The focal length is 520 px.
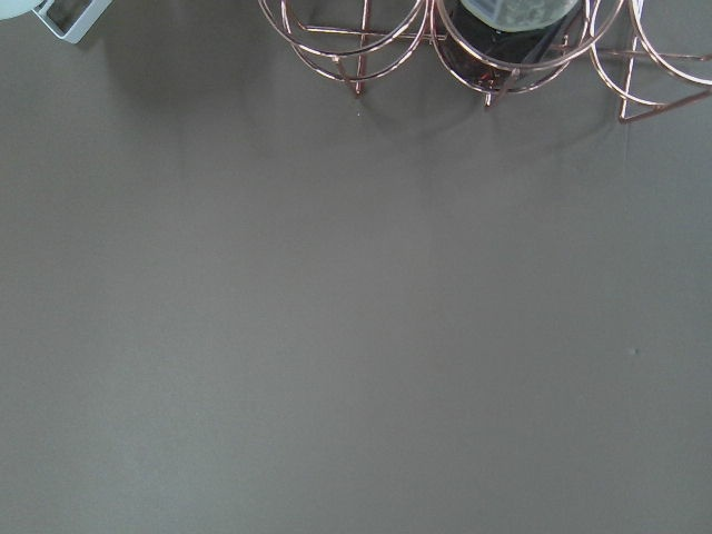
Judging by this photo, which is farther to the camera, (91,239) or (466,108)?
(91,239)

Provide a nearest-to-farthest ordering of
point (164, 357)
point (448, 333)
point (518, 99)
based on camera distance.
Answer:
point (518, 99) < point (448, 333) < point (164, 357)

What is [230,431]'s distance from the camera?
41.5 centimetres

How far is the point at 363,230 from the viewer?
0.379 meters

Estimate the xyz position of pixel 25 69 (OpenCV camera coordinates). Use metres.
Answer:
(-0.252, -0.152, 0.391)

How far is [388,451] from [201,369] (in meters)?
0.160

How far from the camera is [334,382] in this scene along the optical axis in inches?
15.68

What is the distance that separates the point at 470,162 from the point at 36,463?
435 mm

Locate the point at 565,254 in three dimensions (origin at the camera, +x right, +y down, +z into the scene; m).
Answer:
(0.147, -0.011, 0.365)

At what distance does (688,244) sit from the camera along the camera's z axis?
35.5cm

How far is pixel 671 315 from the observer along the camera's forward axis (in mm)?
363

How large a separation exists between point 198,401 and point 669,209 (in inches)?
14.76

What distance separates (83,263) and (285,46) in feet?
0.750

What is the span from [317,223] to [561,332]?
0.635ft

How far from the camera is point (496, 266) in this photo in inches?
14.63

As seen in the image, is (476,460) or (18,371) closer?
(476,460)

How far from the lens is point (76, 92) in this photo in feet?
1.275

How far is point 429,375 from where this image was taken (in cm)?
38.9

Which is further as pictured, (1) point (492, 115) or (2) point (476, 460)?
(2) point (476, 460)

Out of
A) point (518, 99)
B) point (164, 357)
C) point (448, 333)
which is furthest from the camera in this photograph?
point (164, 357)

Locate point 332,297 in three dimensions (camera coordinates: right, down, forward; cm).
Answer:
(-1.8, 2.1, 38.9)

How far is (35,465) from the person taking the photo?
441mm

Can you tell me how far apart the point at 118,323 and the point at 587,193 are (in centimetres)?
36.6
